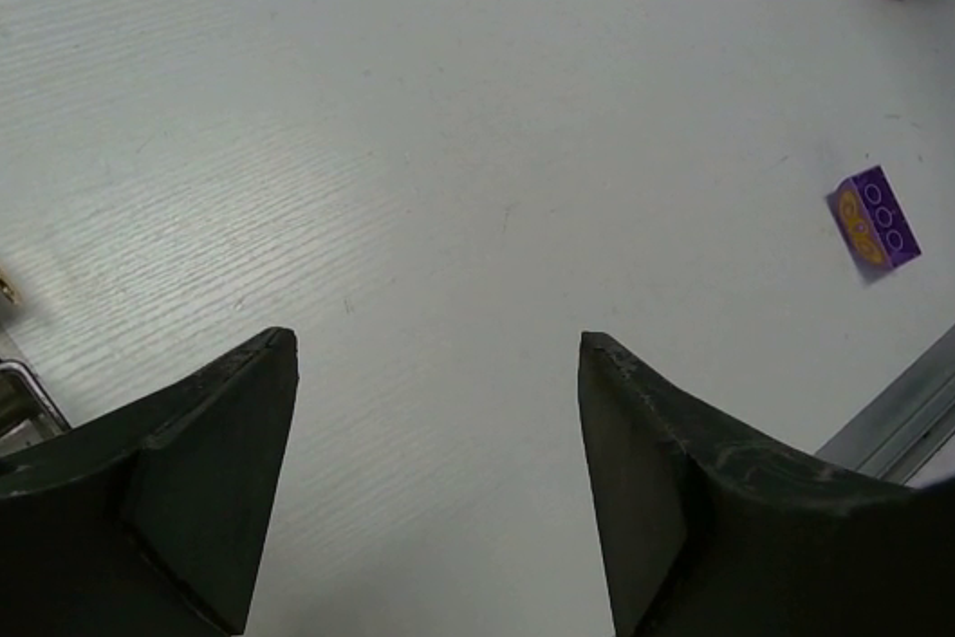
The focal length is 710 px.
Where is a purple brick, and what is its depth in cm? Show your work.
Position in the image: (867, 212)
Opposite edges: (850, 176), (894, 268)
Size in the image = sqrt((894 - 850)**2 + (268 - 176)**2) = 102 px
Real size ~ 6.3 cm
Distance from the camera = focal length * real size / size in the image = 710 * 6.3 / 102 = 43.9 cm
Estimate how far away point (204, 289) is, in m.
0.313
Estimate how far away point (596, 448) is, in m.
0.126
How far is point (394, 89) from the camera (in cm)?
36.8
